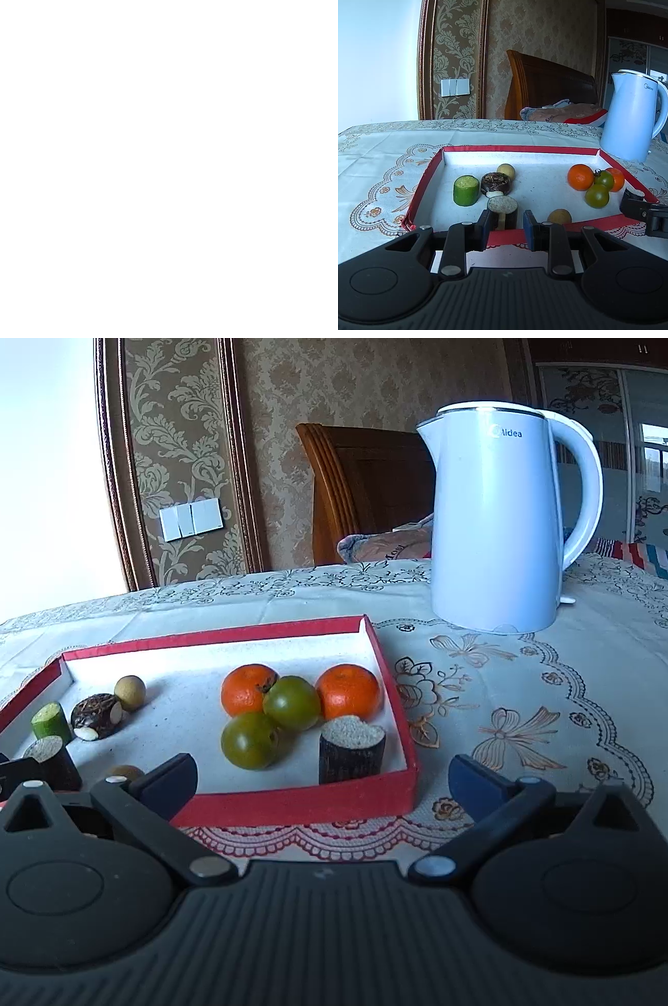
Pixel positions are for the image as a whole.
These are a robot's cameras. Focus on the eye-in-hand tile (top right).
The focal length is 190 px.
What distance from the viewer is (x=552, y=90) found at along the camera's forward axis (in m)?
1.471

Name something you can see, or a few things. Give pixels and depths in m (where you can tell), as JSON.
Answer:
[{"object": "dark water chestnut", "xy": [495, 182]}, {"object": "brown longan", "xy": [559, 216], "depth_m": 0.195}, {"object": "red-rimmed tray", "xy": [522, 148], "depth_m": 0.341}, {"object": "green cucumber chunk", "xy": [466, 190], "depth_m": 0.226}, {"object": "dark sugarcane stub", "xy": [503, 210], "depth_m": 0.183}]

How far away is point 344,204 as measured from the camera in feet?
0.679

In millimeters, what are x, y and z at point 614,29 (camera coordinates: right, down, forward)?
(2079, -2589, 2427)

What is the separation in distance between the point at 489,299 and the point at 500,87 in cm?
129.2

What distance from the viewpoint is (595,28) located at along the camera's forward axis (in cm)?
204.2

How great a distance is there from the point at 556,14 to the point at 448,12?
1.228 meters

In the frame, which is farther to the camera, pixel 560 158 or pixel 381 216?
pixel 560 158

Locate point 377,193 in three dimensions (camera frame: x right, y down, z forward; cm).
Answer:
(-19.1, 4.2, 24.3)

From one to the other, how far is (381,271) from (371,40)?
0.950 m

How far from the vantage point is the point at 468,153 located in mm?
328

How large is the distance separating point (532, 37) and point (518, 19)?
0.222 metres

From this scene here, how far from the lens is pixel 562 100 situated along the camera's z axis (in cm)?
157.1

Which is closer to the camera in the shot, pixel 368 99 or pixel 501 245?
pixel 501 245

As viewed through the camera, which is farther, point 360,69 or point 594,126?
point 594,126

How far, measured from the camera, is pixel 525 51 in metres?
1.250

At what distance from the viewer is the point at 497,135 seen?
48.9cm

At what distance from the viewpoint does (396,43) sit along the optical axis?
0.631 m
